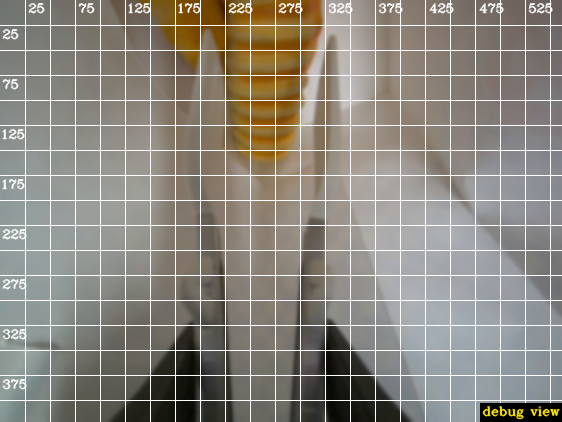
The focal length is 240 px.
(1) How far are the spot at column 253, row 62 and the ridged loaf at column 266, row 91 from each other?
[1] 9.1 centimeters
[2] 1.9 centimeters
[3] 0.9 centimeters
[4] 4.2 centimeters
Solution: [2]
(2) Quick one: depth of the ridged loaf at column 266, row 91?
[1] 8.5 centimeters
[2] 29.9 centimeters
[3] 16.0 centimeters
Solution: [3]
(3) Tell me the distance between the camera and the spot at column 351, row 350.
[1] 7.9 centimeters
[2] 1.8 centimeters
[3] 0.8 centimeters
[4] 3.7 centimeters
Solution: [1]
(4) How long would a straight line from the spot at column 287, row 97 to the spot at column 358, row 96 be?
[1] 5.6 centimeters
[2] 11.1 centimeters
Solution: [2]
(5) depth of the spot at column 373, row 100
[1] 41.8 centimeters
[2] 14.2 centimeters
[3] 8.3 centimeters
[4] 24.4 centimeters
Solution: [4]
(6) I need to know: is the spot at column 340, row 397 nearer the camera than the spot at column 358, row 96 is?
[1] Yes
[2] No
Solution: [1]
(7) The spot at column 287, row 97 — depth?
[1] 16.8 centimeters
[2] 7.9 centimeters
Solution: [1]
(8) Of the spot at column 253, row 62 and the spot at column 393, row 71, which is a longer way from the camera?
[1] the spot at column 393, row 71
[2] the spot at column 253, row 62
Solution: [1]
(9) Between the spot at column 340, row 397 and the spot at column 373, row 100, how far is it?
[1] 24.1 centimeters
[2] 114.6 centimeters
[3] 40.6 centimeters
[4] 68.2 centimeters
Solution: [1]
